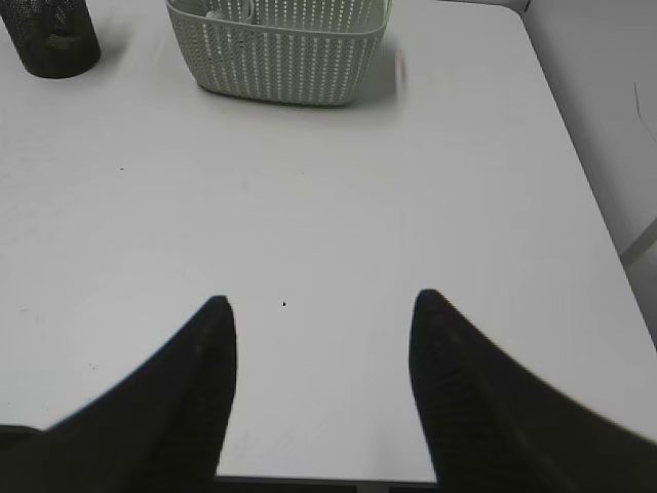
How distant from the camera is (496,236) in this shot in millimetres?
426

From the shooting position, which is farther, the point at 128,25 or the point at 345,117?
the point at 128,25

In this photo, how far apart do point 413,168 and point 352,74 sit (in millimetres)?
106

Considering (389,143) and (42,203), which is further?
(389,143)

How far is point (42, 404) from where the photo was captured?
32.1 cm

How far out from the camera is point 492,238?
42.4 centimetres

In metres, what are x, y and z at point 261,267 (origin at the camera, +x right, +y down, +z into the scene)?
(-0.054, 0.031, 0.391)

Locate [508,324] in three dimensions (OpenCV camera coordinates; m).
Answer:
(0.132, 0.072, 0.376)

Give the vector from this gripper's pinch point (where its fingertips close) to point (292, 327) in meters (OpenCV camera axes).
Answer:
(-0.027, 0.046, 0.241)

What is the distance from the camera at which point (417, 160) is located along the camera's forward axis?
0.48 m

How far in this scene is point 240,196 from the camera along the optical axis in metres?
0.43

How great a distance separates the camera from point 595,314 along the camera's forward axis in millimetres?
387

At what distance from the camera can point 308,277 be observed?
0.39 metres

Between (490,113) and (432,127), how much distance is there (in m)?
0.07

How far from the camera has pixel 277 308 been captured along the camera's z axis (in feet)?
1.22

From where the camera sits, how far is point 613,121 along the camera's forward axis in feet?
1.67

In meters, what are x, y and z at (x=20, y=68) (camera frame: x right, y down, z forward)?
(-0.315, -0.162, 0.516)

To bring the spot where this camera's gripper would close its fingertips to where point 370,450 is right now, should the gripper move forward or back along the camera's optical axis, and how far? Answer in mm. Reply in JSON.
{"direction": "forward", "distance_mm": 195}

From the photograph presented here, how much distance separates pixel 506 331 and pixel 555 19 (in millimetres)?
436

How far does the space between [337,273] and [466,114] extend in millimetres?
241

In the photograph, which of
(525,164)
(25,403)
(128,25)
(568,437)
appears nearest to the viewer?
(568,437)

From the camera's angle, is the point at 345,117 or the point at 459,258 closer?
the point at 459,258

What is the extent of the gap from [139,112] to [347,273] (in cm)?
26.5

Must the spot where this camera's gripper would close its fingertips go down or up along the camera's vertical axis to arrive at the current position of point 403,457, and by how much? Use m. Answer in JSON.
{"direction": "down", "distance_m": 0.117}

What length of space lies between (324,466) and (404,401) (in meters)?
0.07

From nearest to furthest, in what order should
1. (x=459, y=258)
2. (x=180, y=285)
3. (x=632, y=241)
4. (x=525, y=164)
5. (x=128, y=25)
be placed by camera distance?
(x=180, y=285) < (x=459, y=258) < (x=632, y=241) < (x=525, y=164) < (x=128, y=25)

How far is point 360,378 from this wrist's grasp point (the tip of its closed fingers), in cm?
23.6
